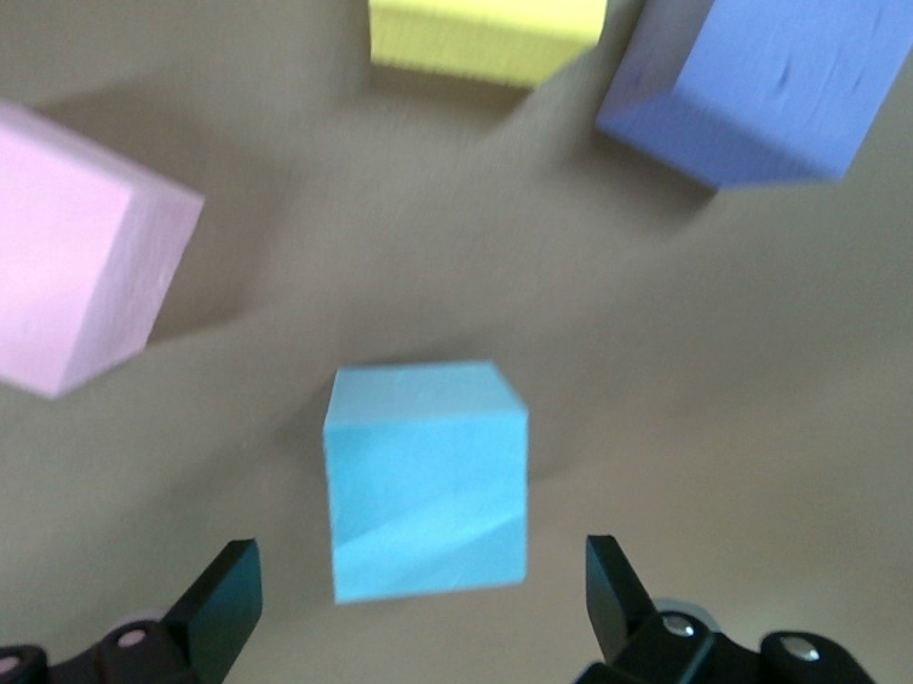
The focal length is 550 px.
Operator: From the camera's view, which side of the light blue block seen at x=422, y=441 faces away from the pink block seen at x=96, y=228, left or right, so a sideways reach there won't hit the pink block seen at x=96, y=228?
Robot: Right.
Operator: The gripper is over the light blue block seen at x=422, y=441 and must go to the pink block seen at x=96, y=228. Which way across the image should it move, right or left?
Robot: Left.
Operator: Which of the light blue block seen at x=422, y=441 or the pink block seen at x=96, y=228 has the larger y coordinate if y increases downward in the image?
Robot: The light blue block.
